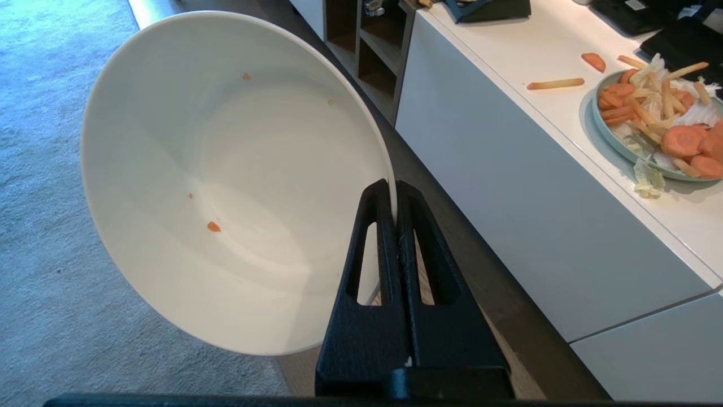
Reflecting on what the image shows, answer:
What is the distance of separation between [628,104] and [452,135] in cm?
27.9

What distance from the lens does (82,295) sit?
2.453 feet

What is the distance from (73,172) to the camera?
903 millimetres

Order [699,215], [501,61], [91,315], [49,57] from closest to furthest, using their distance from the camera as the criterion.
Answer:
1. [699,215]
2. [501,61]
3. [91,315]
4. [49,57]

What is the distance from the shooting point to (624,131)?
1.565 feet

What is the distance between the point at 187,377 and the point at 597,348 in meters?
0.724

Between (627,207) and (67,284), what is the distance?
1005mm

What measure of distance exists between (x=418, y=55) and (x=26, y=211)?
3.091 feet

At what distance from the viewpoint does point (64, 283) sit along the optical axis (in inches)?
29.84

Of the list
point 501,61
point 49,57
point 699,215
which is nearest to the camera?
point 699,215

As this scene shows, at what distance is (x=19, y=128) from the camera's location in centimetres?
96.6

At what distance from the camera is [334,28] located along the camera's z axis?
1.012 metres

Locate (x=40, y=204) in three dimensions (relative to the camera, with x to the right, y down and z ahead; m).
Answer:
(-0.754, -0.006, 0.851)

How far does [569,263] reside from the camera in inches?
22.21

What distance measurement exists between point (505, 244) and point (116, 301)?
0.791 metres

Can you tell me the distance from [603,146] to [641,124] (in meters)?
0.052

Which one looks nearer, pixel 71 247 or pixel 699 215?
pixel 699 215

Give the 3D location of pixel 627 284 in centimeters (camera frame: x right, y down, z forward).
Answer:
(35.9, 10.4, 48.4)

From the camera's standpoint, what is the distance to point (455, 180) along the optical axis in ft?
2.469

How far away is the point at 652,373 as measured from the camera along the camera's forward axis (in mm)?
511

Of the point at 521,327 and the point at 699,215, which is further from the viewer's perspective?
the point at 521,327

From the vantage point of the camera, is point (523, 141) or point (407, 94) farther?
point (407, 94)

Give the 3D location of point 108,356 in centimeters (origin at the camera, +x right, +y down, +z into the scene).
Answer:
(-48.3, 28.5, 69.2)
